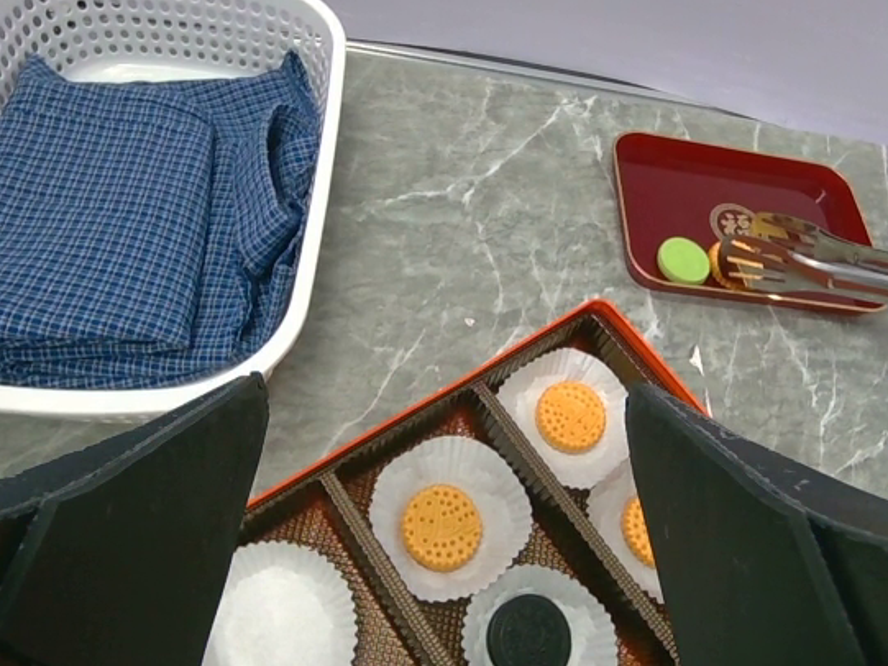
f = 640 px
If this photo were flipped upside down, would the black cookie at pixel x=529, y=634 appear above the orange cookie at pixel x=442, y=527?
yes
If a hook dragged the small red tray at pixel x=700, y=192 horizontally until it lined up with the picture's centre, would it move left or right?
left
